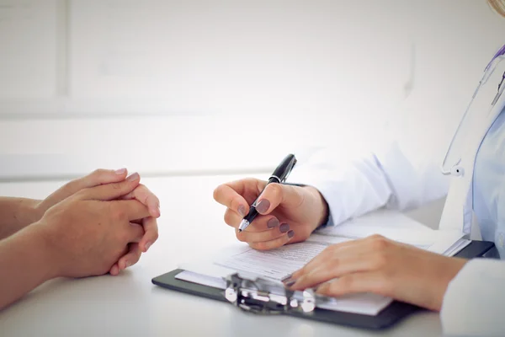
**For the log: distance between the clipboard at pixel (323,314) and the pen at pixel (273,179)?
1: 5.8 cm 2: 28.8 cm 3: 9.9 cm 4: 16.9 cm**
2

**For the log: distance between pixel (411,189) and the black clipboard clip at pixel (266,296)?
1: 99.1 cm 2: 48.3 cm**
2

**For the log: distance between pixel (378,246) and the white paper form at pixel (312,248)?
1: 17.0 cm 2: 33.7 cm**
1

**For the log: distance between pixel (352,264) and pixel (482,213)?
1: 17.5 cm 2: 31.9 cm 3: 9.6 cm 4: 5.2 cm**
2

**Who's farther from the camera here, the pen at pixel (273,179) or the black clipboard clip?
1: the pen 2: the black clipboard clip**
1

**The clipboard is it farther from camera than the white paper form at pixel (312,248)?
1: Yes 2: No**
2

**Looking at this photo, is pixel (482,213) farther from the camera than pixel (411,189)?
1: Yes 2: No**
2

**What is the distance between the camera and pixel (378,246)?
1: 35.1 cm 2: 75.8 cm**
2

